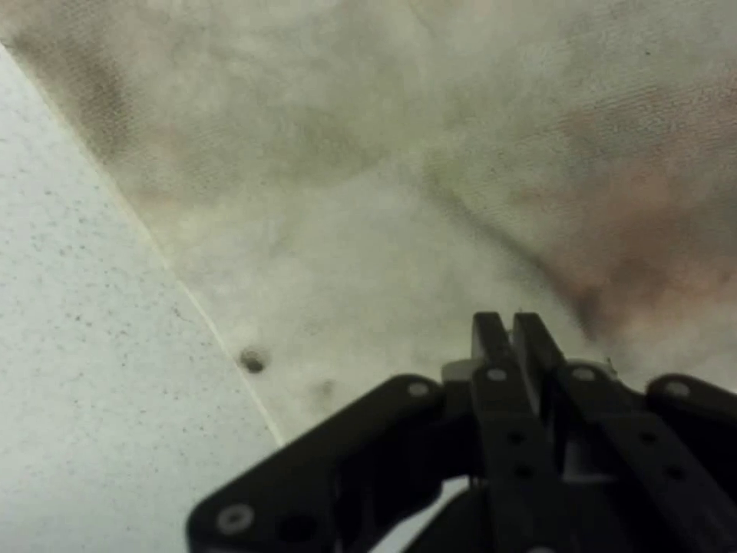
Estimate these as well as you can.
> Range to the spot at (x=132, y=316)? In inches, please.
11.1 inches
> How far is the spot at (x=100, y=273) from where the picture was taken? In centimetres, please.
27.2 centimetres
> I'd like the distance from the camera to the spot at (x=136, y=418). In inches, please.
12.5 inches
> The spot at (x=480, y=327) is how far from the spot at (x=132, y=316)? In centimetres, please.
19.4 centimetres
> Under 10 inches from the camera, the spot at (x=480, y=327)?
yep
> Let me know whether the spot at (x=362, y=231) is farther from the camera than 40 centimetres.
nope
